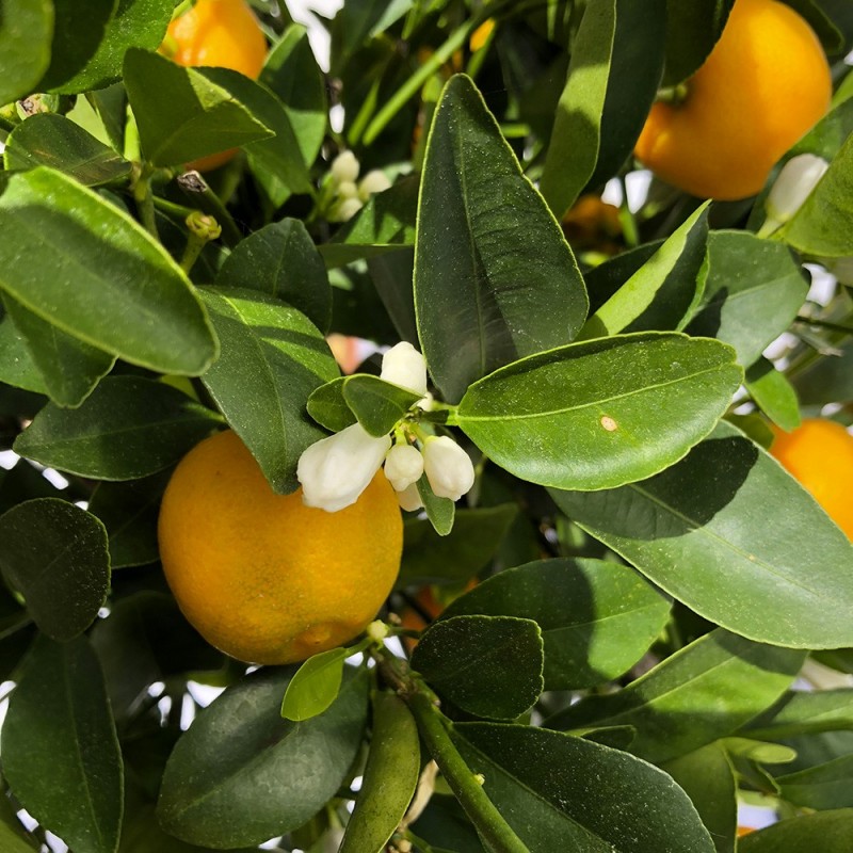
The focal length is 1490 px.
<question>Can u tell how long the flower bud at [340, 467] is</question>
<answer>about 0.7 inches</answer>
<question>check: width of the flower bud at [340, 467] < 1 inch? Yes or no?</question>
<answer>yes</answer>
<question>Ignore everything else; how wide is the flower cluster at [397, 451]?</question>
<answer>about 1.0 inches</answer>
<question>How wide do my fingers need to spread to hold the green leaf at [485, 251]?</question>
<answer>about 1.0 inches</answer>
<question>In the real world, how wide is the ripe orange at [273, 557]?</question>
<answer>about 1.7 inches</answer>
